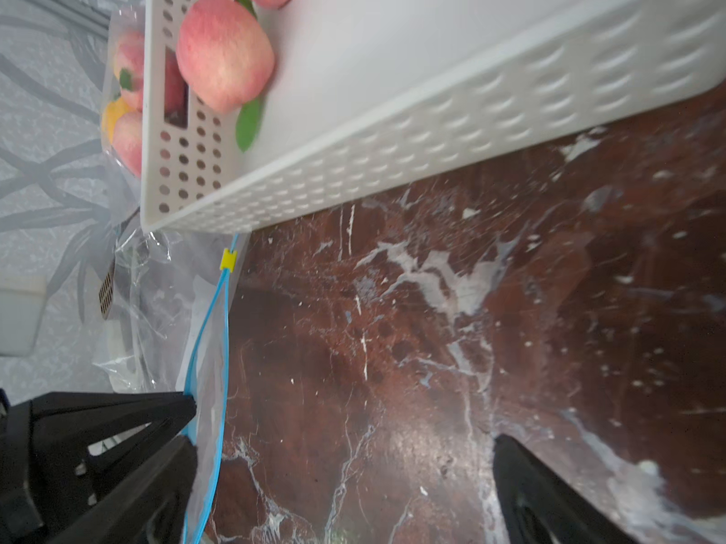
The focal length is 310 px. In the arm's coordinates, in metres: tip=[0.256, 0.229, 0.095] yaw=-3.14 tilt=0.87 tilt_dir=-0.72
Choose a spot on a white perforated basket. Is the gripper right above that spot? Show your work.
White perforated basket: at (537, 82)
Spot straight below the gripper: (456, 387)
Offset right in the image ≈ 0.049 m
Offset up in the image ≈ 0.105 m
Image right, in the arm's axes = (cos(yaw), sin(yaw)) = (cos(-3.14), sin(-3.14)) = (-1.000, -0.002)
Image up, in the arm's axes = (-sin(yaw), cos(yaw)) = (0.002, -1.000)
Move = offset right × image right + offset up × image up = 0.049 × (-1.000, -0.002) + 0.105 × (0.002, -1.000) = (-0.049, -0.105) m
Target = tip + move = (0.256, 0.229) + (-0.049, -0.105) = (0.207, 0.124) m
Distance to move = √((-0.049)² + (-0.105)²) = 0.116 m
Lined up (within 0.02 m)? 0.116 ≥ 0.02, so no
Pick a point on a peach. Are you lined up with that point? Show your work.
Peach: at (225, 53)
Spot straight below the gripper: (456, 387)
Offset right in the image ≈ -0.147 m
Offset up in the image ≈ 0.213 m
Image right, in the arm's axes = (cos(yaw), sin(yaw)) = (cos(-3.14), sin(-3.14)) = (-1.000, -0.002)
Image up, in the arm's axes = (-sin(yaw), cos(yaw)) = (0.002, -1.000)
Move = offset right × image right + offset up × image up = -0.147 × (-1.000, -0.002) + 0.213 × (0.002, -1.000) = (0.147, -0.213) m
Target = tip + move = (0.256, 0.229) + (0.147, -0.213) = (0.403, 0.016) m
Distance to move = √(0.147² + (-0.213)²) = 0.259 m
Lined up (within 0.02 m)? 0.259 ≥ 0.02, so no
